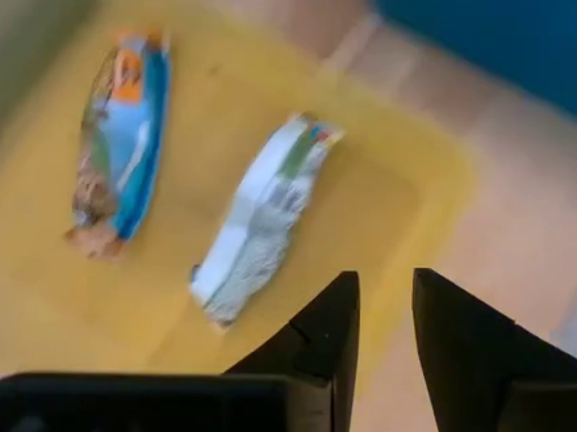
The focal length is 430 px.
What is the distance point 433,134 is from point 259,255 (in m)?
0.128

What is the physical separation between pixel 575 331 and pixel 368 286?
0.124 meters

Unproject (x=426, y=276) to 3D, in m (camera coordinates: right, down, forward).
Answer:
(0.032, 0.014, 0.097)

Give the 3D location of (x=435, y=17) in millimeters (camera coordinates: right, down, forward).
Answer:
(84, -113, 233)

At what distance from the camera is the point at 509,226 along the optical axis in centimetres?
24.4

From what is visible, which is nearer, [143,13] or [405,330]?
[405,330]

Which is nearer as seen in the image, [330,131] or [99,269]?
[330,131]

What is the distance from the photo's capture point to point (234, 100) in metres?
0.271

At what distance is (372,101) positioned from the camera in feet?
0.855

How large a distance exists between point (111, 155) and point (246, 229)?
3.65 inches

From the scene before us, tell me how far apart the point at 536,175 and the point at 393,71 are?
0.358 feet

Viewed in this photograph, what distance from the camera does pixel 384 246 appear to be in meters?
0.247

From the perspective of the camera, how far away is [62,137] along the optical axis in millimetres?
283

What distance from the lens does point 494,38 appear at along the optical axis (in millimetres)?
221

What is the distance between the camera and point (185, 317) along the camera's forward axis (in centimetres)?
26.3

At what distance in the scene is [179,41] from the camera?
282mm

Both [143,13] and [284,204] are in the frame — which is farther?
[143,13]

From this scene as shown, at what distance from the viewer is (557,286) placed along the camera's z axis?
237 millimetres

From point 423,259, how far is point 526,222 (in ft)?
0.220

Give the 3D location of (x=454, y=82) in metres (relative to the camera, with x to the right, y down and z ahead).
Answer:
(0.104, -0.084, 0.256)

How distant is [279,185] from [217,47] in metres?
0.110
